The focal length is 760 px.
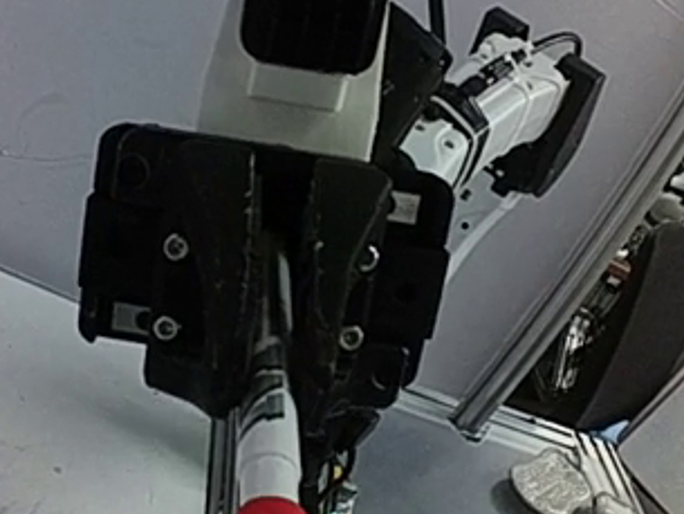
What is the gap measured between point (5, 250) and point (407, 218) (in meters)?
0.649

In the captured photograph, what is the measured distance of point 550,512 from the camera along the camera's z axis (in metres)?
0.826

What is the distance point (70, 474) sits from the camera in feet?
1.903

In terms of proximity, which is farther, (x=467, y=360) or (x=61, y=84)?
(x=467, y=360)

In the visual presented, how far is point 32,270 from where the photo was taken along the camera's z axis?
760 millimetres

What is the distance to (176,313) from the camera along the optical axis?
0.636ft

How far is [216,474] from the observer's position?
67.0 cm

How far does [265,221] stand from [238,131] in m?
0.035

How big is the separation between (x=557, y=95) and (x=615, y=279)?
78.7 centimetres

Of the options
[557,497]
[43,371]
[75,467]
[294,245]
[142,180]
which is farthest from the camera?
[557,497]

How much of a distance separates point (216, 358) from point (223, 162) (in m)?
0.059

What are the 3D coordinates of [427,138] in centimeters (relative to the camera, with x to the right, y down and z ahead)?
(4.4, -6.1, 38.8)

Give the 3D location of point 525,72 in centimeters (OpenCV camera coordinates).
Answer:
(11.6, -11.3, 46.1)

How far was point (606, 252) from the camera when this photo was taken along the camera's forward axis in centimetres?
80.0

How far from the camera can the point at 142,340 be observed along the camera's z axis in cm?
21.3

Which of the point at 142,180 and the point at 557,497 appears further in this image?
the point at 557,497

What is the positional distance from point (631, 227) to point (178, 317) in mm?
688

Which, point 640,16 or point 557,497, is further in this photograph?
point 557,497

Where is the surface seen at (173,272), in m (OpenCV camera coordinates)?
(-0.043, 0.004, 0.192)

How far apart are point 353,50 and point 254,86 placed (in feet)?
0.087

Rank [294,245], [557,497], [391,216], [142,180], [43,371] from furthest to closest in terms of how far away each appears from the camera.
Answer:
[557,497] → [43,371] → [391,216] → [142,180] → [294,245]

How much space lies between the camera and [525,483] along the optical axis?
2.800ft

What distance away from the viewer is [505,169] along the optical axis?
0.541 m
